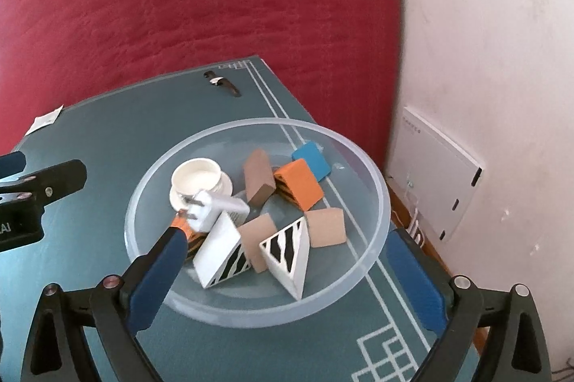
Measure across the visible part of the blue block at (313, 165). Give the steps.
Real span ≈ 3.9 cm
Opposite edges: (301, 147), (322, 178)
Span in the image = √((322 − 301)² + (178 − 147)²) = 37 px
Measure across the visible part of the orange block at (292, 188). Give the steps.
Real span ≈ 3.5 cm
Opposite edges: (281, 196), (314, 176)
Span in the image = √((314 − 281)² + (196 − 176)²) = 39 px
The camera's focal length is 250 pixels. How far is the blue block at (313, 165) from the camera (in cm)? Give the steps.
Distance = focal length × real span / span in the image = 250 × 3.9 / 37 = 26.4 cm
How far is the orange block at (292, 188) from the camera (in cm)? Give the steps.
Distance = focal length × real span / span in the image = 250 × 3.5 / 39 = 22.4 cm
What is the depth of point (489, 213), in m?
0.514
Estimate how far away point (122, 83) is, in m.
0.587
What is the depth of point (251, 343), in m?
0.131
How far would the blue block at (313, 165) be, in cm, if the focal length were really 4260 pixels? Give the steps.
Distance = focal length × real span / span in the image = 4260 × 3.9 / 37 = 449.0 cm
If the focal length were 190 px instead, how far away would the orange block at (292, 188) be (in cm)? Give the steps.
Distance = focal length × real span / span in the image = 190 × 3.5 / 39 = 17.1 cm
